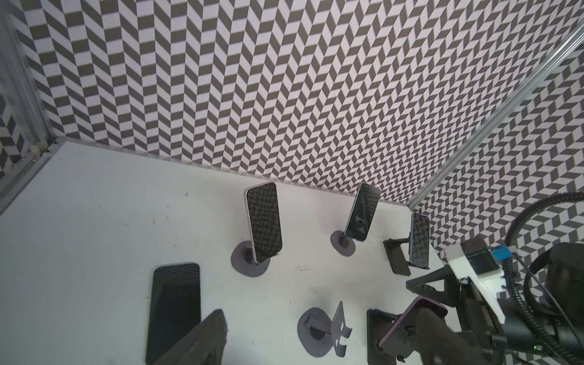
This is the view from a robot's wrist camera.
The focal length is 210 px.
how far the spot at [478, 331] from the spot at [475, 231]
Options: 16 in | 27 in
27 in
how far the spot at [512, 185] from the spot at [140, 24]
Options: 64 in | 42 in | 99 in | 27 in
42 in
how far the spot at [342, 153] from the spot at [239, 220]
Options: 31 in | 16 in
16 in
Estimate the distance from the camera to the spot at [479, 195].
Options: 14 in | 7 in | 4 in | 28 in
28 in
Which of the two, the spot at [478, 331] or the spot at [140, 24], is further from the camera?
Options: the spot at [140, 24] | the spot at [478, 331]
the spot at [140, 24]
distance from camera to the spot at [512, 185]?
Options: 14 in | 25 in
25 in
